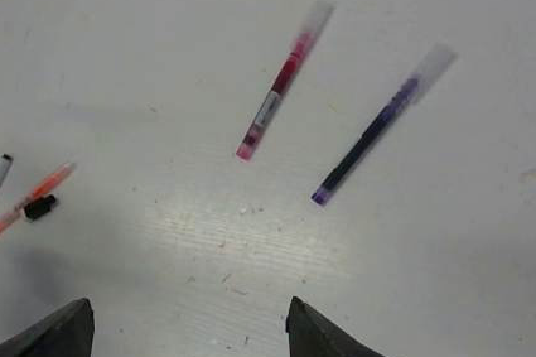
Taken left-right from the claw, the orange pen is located 0.153 m to the left.
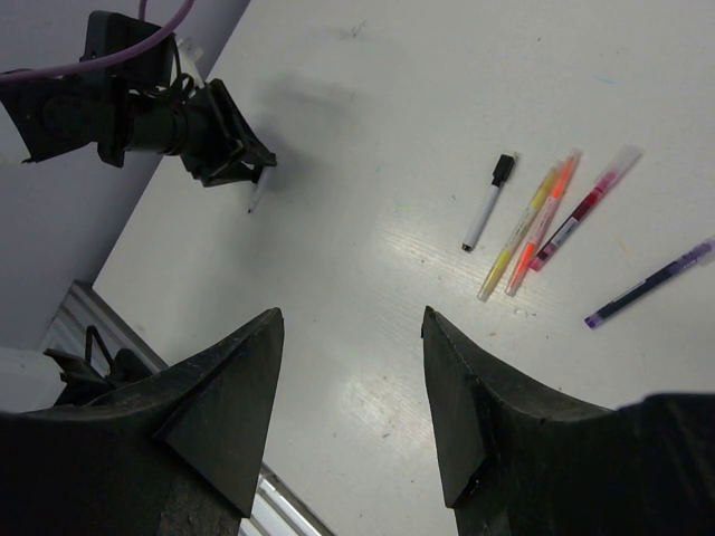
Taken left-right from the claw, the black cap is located 0.140 m to the right.
